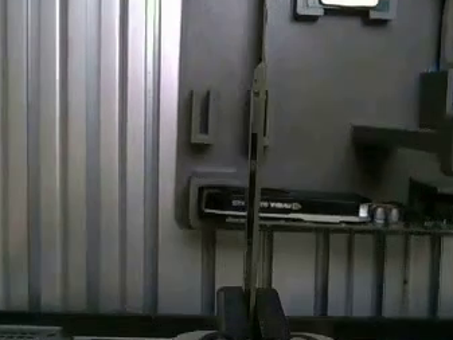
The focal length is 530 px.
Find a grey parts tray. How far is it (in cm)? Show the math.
Pixel: (343, 66)
Edge pixels: (181, 62), (433, 67)
Span in the image = sqrt((433 - 181)^2 + (67 - 62)^2) = 252 px
Real span ≈ 16.9 cm
Distance from the camera = focal length * real span / span in the image = 530 * 16.9 / 252 = 35.5 cm
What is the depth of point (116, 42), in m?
0.352
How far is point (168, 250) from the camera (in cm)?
36.2
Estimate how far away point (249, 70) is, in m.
0.348
